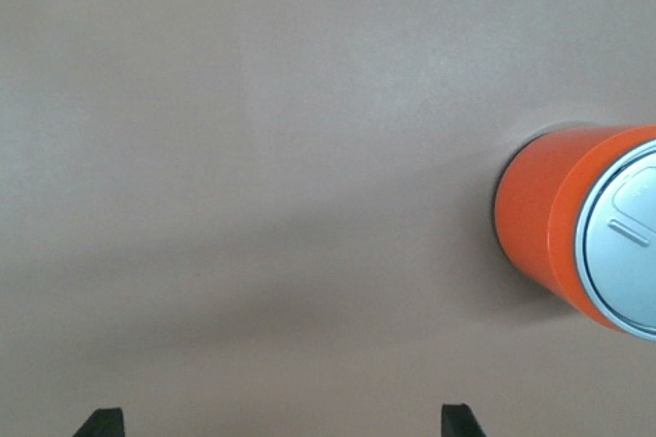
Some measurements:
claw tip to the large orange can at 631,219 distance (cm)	36.2
